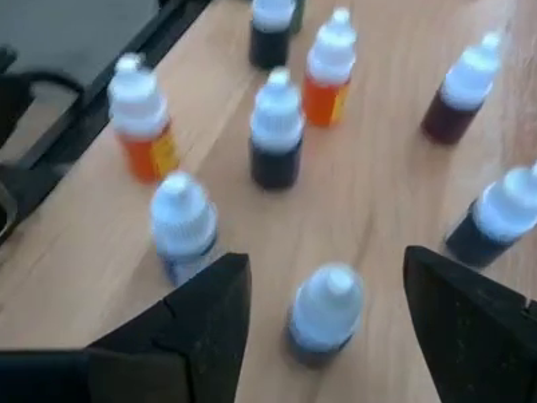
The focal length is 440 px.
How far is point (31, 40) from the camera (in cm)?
136.6
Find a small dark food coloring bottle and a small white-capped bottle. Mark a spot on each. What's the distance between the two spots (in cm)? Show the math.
Small dark food coloring bottle: pixel (504, 213), depth ≈ 13.1 cm
Small white-capped bottle: pixel (182, 208), depth ≈ 11.1 cm
Offset in the image plane ≈ 9.2 cm
Depth offset = 13.1 - 11.1 = 2.0 cm
Total distance = √(offset in the image plane² + depth offset²) = √(9.2² + 2.0²) = 9.4 cm
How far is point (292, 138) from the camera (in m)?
0.143
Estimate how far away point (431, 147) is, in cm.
18.4
